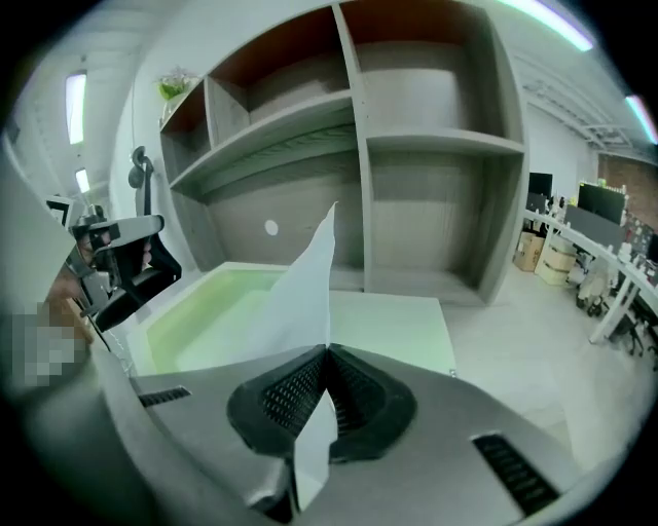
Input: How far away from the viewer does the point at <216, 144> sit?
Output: 0.242 meters.
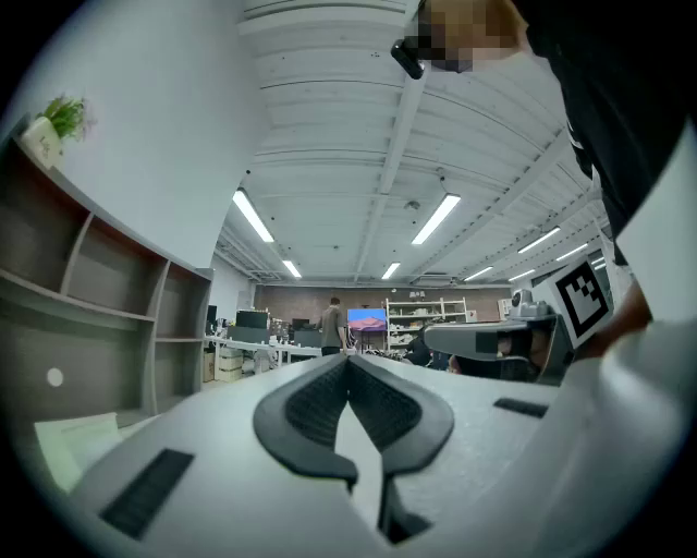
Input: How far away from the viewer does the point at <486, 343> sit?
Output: 0.109 meters.
